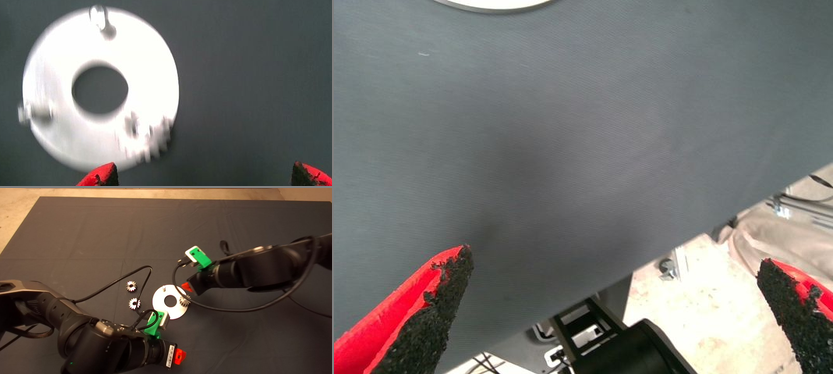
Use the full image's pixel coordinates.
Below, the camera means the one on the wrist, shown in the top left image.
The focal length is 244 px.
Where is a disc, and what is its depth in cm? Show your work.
Position in the image: (99, 90)
Endpoints: (23, 79), (178, 99)
Apparent span = √((178 - 23)² + (99 - 79)²) = 156 px
Real span ≈ 13.7 cm
Depth = focal length × real span / apparent span = 244 × 13.7 / 156 = 21.4 cm
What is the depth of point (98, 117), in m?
0.211
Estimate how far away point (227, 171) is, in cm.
21.7
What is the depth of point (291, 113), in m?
0.217
